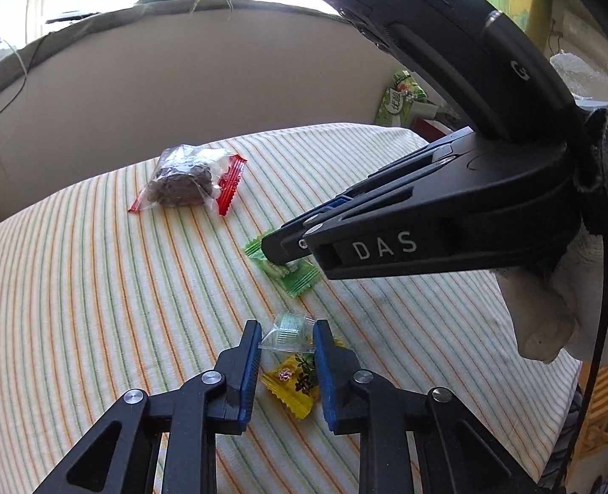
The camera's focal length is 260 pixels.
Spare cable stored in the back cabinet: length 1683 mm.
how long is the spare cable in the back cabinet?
1683 mm
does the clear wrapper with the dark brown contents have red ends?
Yes, it does.
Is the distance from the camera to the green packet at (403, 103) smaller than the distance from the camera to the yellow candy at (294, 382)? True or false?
false
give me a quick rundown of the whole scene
A gripper is reaching over a surface covered in striped fabric, with a few small wrapped items lying on it. A black device marked DAS comes in from the right. There's a plain pale panel behind the surface and some clutter at the upper right.
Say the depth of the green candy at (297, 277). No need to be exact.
151 mm
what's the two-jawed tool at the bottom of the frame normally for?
It's a gripper, used for grasping and picking up objects.
